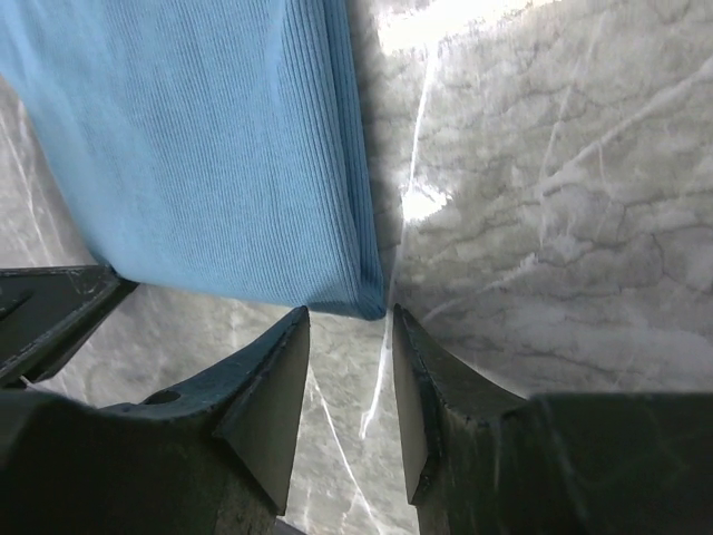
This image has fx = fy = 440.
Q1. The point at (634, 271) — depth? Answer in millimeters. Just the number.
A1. 103

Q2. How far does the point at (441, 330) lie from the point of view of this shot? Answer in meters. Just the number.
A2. 0.143

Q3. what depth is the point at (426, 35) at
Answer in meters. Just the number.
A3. 0.107

